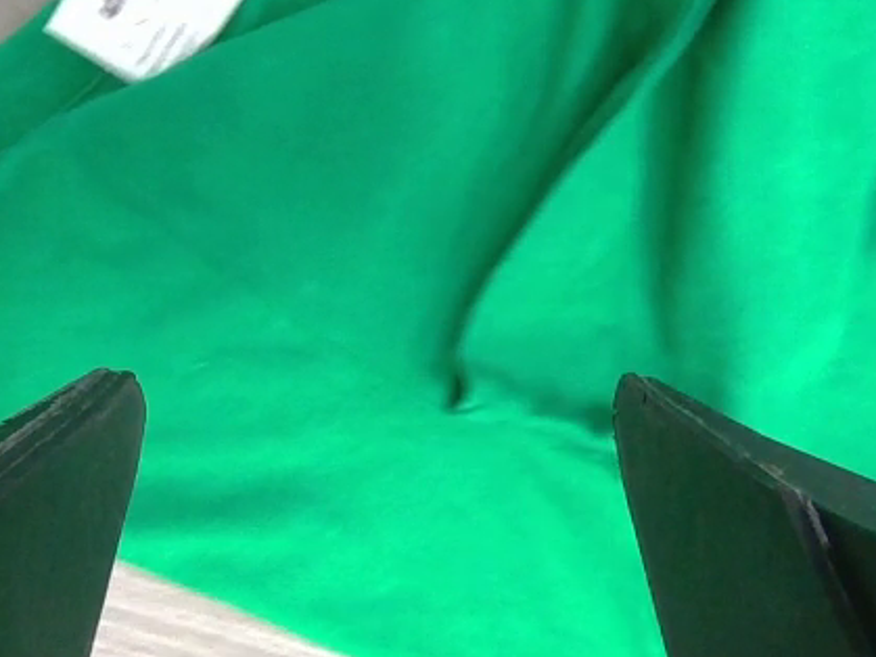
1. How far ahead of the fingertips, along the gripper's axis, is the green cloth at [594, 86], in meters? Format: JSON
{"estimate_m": 0.090}
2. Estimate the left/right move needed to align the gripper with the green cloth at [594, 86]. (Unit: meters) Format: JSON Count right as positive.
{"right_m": 0.054}
